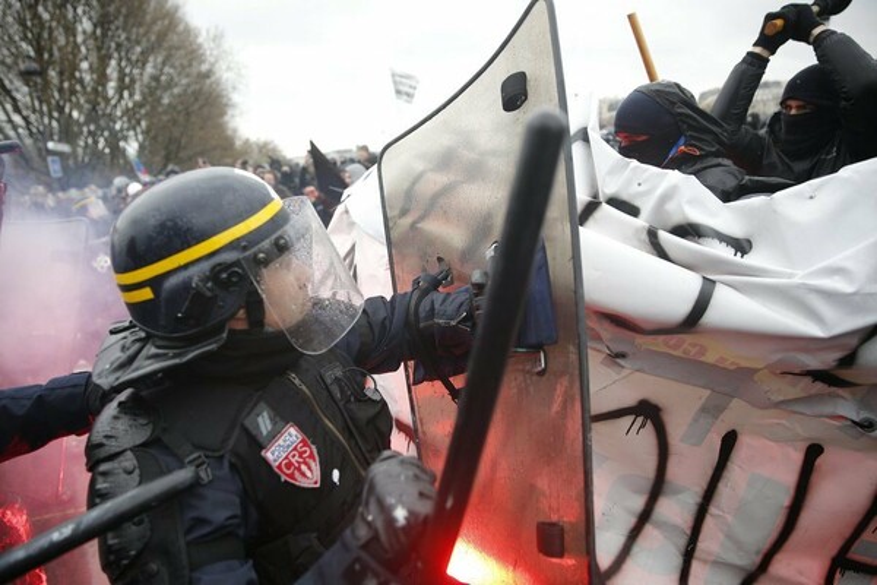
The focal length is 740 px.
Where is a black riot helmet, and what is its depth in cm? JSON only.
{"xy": [231, 261], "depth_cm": 104.7}
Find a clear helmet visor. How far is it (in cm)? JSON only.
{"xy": [304, 282], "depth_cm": 113.2}
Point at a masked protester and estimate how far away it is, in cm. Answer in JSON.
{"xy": [683, 141], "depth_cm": 168.2}
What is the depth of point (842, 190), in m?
1.177
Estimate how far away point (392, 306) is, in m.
1.305
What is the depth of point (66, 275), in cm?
249.8
